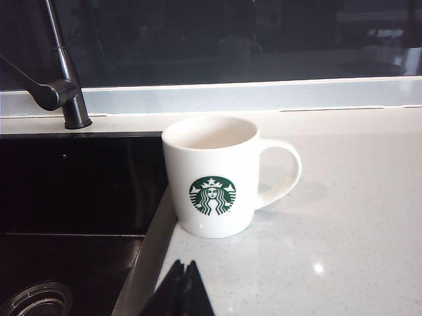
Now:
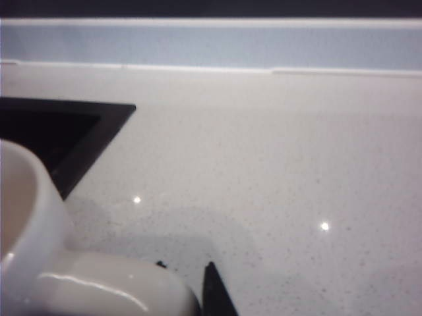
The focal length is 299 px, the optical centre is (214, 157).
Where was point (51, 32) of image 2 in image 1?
[135, 94]
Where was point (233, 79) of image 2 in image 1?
[256, 116]
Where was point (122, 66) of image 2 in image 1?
[181, 113]
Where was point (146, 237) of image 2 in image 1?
hidden
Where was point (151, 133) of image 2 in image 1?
hidden
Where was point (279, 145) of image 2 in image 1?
[295, 143]
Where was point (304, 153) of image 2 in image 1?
[309, 145]
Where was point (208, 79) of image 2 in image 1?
[240, 117]
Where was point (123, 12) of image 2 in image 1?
[183, 80]
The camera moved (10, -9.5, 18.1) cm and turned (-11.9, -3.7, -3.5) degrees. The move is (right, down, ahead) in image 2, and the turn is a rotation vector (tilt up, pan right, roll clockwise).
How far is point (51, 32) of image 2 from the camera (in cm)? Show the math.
Same point in image 1: (135, 94)
Lens distortion: small
With the camera's turn undone = (135, 94) rotated by (11.9, 3.7, 3.5) degrees = (157, 22)
Disparity in x = 157 - 51 = 106 px
Pixels from centre = 157 - 214 = -57 px
Depth = (focal length × move right - pixels from centre × move ahead) / disparity = (299 × 10 - (-57) × 18.1) / 106 = (2990 - (-1031.7)) / 106 = 4021.7 / 106 = 37.9 cm
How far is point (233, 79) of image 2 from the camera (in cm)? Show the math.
Same point in image 1: (256, 116)
Lens distortion: small
With the camera's turn undone = (256, 116) rotated by (11.9, 3.7, 3.5) degrees = (283, 53)
Disparity in x = 283 - 233 = 50 px
Pixels from centre = 283 - 214 = 69 px
Depth = (focal length × move right - pixels from centre × move ahead) / disparity = (299 × 10 - 69 × 18.1) / 50 = (2990 - 1248.9) / 50 = 1741.1 / 50 = 34.8 cm
